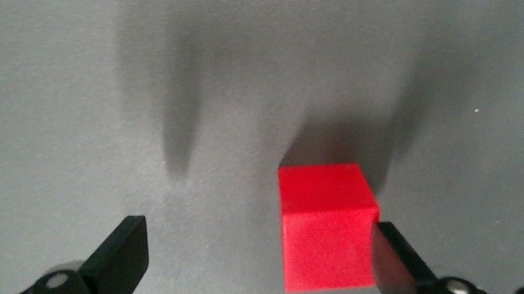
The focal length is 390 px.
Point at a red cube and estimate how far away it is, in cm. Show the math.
Pixel: (326, 227)
Opposite edges: (328, 165), (333, 289)
Size in pixels = √((333 - 328)² + (289 - 165)²) = 124 px
Real size ≈ 4.7 cm
Distance from the camera = focal length · real size / size in pixels = 390 · 4.7 / 124 = 14.8 cm
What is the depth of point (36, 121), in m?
0.154
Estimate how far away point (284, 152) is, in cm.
16.2
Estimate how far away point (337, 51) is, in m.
0.149
